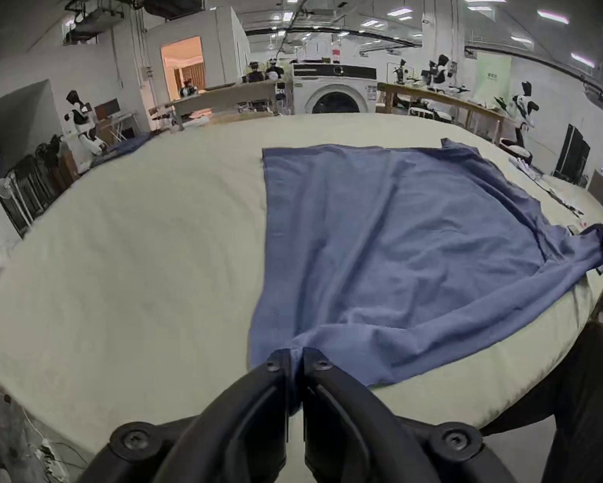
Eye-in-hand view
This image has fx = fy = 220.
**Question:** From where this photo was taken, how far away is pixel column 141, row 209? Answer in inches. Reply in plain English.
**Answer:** I'd estimate 12.7 inches.

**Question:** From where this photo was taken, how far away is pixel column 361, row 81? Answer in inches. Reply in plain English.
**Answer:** I'd estimate 47.6 inches.

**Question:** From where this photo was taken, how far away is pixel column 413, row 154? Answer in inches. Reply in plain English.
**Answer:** I'd estimate 17.7 inches.

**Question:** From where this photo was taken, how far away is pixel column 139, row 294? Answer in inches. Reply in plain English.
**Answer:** I'd estimate 7.5 inches.

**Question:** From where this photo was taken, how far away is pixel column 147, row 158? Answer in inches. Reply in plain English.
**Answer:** I'd estimate 22.6 inches.

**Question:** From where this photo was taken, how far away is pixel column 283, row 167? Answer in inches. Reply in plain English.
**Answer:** I'd estimate 15.2 inches.

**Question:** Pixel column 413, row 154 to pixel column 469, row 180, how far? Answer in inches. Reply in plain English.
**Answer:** Around 5.6 inches, point to point.

